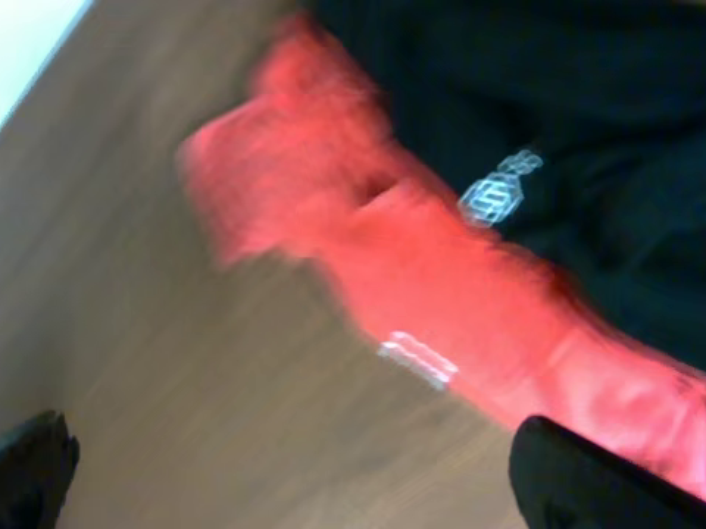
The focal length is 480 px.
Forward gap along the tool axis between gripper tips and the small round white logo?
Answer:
17 cm
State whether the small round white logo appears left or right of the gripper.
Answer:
right
